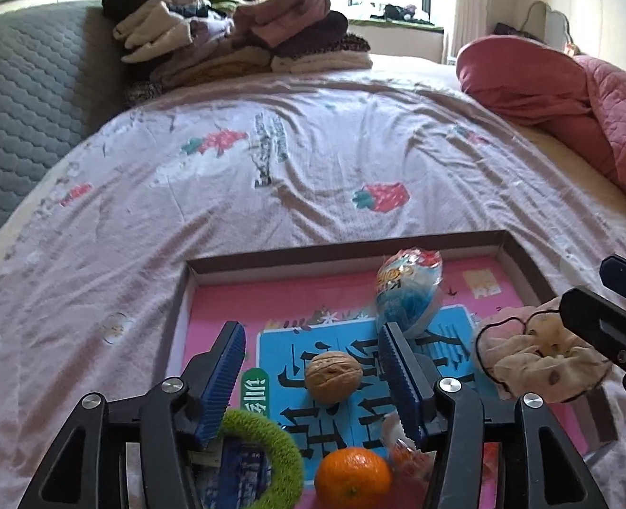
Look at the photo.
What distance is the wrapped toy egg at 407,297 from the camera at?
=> Roughly 17.2 centimetres
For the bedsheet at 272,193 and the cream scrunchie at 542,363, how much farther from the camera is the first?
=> Roughly 20.9 centimetres
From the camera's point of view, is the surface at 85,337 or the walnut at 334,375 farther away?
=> The surface at 85,337
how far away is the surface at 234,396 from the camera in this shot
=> Roughly 17.6 centimetres
